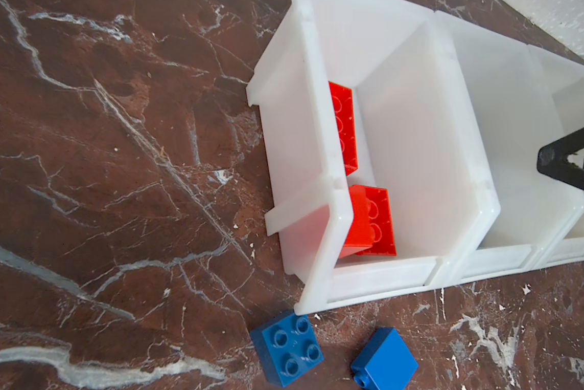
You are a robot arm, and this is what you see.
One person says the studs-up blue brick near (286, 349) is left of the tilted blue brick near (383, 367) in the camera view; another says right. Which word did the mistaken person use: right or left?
Right
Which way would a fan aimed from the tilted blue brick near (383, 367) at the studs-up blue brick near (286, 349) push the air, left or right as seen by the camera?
Left
